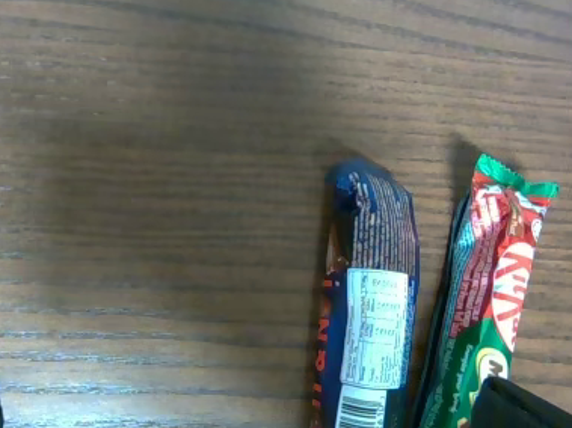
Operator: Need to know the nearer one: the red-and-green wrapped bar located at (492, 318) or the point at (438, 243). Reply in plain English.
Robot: The nearer to the camera, of the red-and-green wrapped bar located at (492, 318) and the point at (438, 243), is the red-and-green wrapped bar located at (492, 318).
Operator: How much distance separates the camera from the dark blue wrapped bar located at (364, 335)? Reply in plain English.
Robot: Looking through the camera, the dark blue wrapped bar located at (364, 335) is about 17.6 centimeters away.
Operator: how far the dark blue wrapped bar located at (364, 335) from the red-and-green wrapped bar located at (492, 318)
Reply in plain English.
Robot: The distance of the dark blue wrapped bar located at (364, 335) from the red-and-green wrapped bar located at (492, 318) is about 5.1 centimeters.
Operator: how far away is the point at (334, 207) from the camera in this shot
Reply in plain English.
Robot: The distance from the camera to the point at (334, 207) is 19.8 centimeters.
